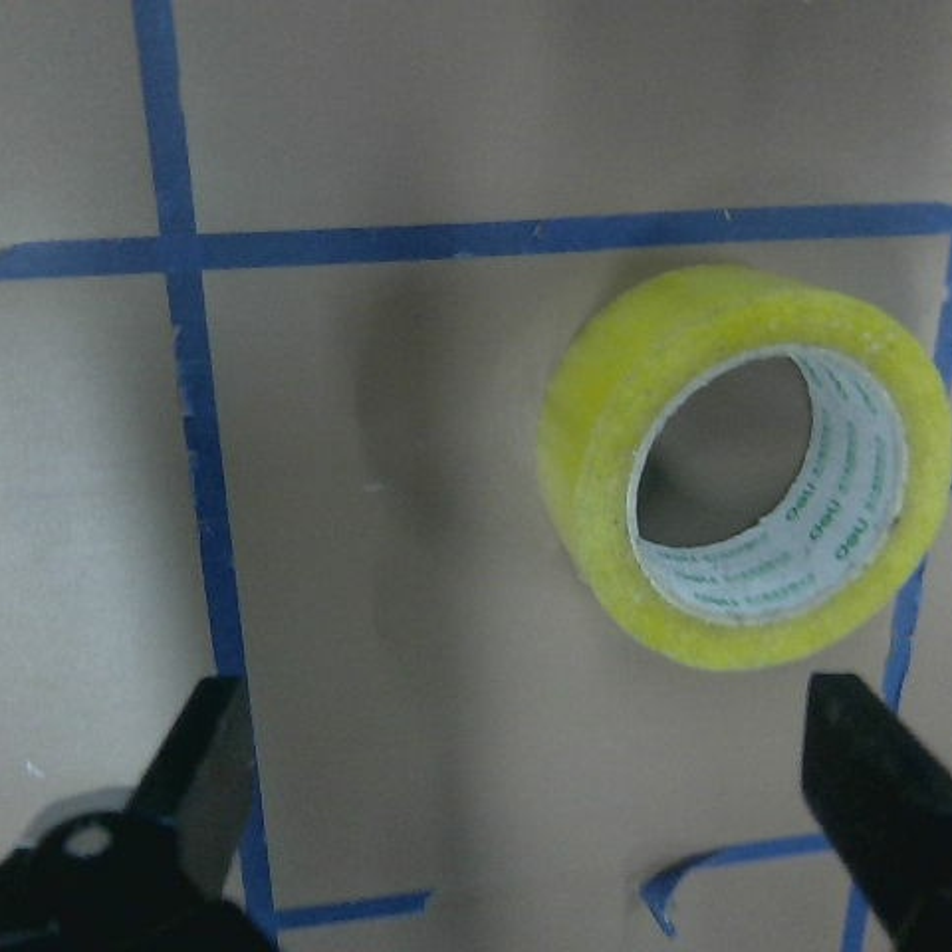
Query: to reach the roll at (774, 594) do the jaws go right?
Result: yes
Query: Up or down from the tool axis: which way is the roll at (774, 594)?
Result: down
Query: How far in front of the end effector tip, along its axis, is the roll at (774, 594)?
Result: about 12.6 centimetres
